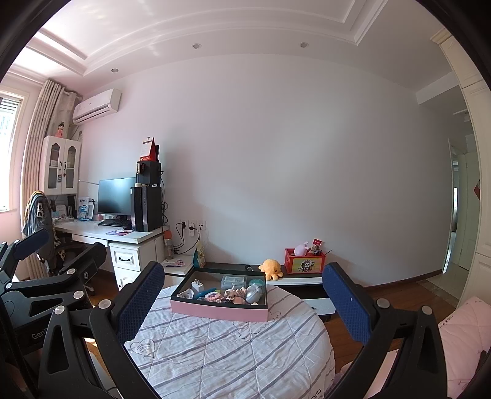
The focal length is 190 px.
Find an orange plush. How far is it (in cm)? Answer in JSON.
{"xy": [271, 269], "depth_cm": 138.4}
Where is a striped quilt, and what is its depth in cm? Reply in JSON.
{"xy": [227, 347], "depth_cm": 35.3}
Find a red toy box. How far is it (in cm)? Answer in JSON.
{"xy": [302, 264], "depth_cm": 145.0}
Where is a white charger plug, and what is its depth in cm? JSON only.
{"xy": [198, 286], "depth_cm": 55.8}
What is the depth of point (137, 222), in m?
1.366
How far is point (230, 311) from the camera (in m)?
0.459
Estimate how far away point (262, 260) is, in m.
1.673
